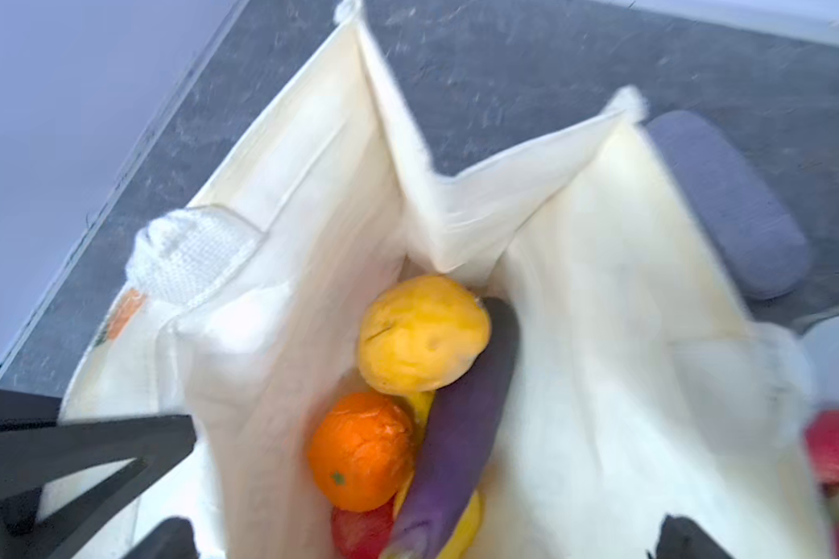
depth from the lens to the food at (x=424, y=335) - 31.1 centimeters.
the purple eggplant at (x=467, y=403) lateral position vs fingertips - Right 2.9 centimeters.
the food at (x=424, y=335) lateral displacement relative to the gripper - Right 0.3 centimeters.
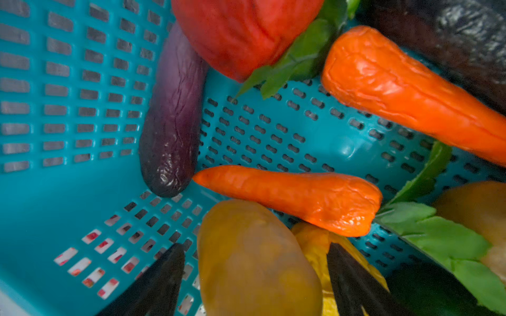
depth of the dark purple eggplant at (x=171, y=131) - 12.1 centimeters.
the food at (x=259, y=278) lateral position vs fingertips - Right 0.2 centimeters.
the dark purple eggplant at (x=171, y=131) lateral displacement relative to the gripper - Left 5.6 centimeters.
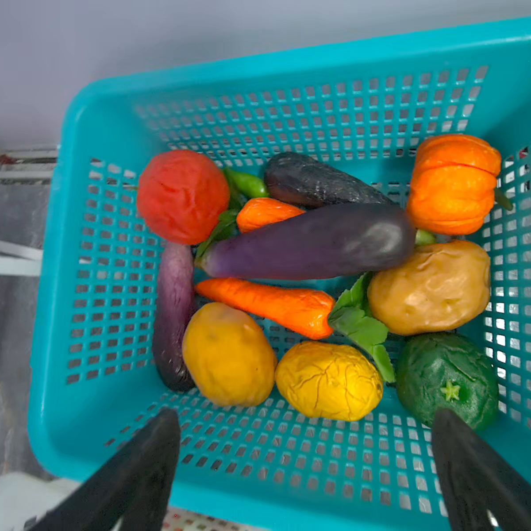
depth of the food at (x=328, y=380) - 20.9 centimeters.
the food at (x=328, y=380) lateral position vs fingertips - Right 1.9 centimeters.
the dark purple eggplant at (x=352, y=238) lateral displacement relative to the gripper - Right 3.4 centimeters.
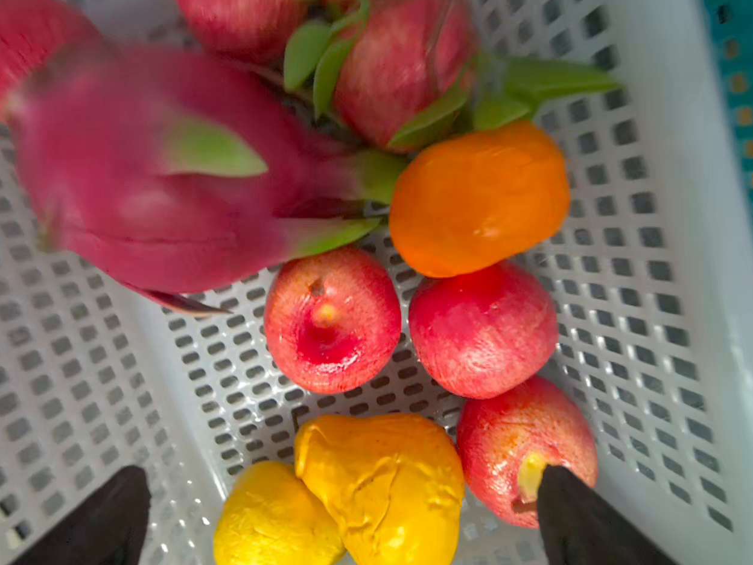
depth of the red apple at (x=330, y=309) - 16.4 centimeters.
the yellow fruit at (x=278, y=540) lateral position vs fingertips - Left 2.7 centimeters.
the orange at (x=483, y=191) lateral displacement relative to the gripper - Right 4.5 centimeters.
